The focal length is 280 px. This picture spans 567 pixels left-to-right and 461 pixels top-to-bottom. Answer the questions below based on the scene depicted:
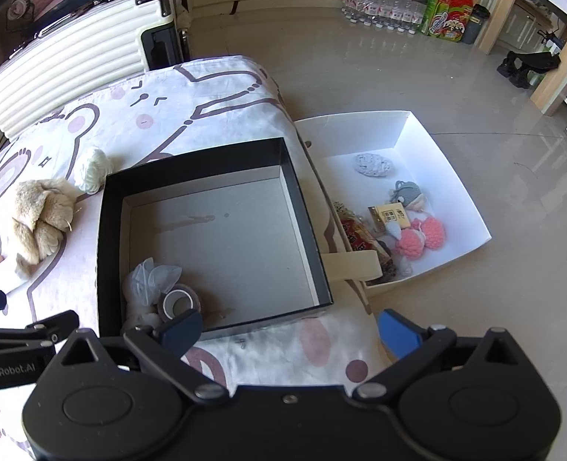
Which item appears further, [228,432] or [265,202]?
[265,202]

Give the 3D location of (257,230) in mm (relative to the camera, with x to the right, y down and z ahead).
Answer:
(-26, 0, 272)

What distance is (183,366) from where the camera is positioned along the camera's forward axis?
0.206ft

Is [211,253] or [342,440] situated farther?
[211,253]

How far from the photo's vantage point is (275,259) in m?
0.26

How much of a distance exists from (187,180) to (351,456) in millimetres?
273

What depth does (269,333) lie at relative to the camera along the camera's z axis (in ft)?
0.74

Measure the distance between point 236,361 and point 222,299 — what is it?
0.186ft

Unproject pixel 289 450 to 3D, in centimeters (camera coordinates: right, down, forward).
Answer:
(0.1, 3.9, 3.7)

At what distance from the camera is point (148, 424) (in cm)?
4.0

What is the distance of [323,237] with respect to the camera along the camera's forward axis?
28.3 centimetres

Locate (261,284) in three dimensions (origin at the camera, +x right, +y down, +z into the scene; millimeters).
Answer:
(-21, 50, 248)

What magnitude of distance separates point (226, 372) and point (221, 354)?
1.6 cm

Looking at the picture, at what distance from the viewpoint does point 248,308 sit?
0.778 feet

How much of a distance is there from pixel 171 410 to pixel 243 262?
0.21 metres

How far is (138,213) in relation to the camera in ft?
0.88

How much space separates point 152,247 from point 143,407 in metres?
0.23

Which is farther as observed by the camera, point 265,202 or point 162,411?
point 265,202

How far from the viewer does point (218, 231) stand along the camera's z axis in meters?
0.27

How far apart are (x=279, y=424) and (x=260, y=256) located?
0.714 feet

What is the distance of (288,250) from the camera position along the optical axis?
26.4 centimetres
